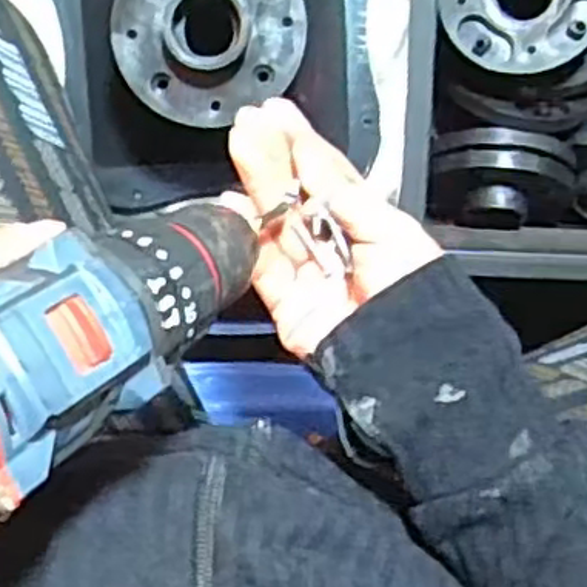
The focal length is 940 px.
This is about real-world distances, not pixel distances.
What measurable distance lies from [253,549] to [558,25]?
0.38 metres

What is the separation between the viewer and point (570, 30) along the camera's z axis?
1.783 ft

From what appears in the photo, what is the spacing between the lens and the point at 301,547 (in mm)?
315

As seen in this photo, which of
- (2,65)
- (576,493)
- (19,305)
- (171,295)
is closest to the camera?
(19,305)

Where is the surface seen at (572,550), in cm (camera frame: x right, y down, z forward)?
(10.0, 9.2, 34.6)

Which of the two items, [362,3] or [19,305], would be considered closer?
[19,305]

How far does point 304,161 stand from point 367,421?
11.3 centimetres

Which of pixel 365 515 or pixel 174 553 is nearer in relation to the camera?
pixel 174 553

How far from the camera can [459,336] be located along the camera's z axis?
0.37m

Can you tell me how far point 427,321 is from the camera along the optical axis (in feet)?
1.20

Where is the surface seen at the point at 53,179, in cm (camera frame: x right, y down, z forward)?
(-12.1, -5.7, 46.6)

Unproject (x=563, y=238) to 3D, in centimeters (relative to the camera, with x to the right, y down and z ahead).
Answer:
(17.5, -3.6, 61.6)

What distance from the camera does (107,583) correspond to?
300 mm

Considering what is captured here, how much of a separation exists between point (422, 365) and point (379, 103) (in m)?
0.23

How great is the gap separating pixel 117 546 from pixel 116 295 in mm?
94

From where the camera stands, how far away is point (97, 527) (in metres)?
0.31

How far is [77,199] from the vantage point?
1.559ft

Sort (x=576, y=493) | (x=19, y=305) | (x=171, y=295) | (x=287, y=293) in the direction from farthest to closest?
(x=287, y=293)
(x=576, y=493)
(x=171, y=295)
(x=19, y=305)

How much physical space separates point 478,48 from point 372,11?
0.07 m

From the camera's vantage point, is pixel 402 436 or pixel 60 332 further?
pixel 402 436

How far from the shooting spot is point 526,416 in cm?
36.2

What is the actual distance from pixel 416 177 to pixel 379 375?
22.5 centimetres

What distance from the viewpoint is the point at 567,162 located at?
0.59m
